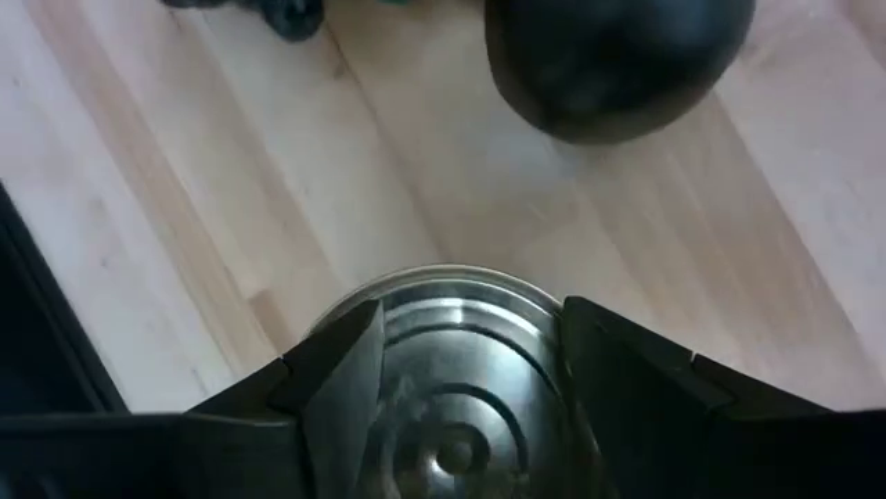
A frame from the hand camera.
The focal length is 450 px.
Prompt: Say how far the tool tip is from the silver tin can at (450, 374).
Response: The silver tin can at (450, 374) lies roughly 1.5 cm from the fingertips.

